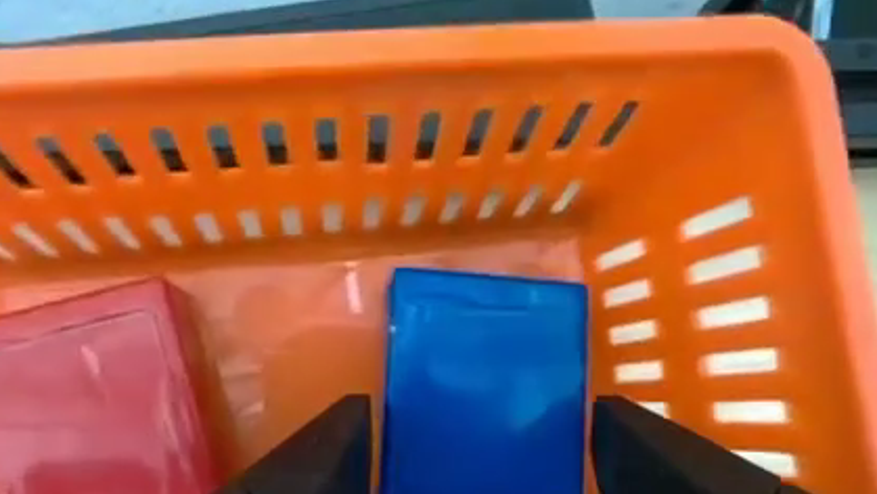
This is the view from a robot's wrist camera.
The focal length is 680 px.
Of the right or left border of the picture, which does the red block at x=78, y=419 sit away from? right
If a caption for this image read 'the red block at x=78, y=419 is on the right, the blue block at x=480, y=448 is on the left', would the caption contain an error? yes
